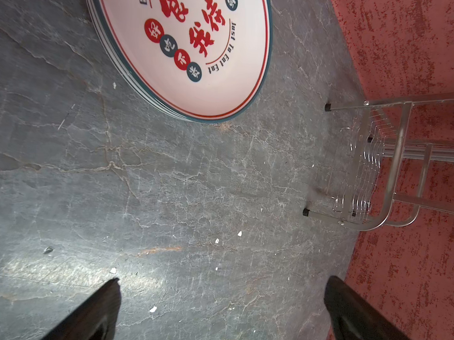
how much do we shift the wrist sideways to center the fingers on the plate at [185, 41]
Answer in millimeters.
38 left
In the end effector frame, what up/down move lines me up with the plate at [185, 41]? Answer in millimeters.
103 up
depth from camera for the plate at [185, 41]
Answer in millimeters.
210
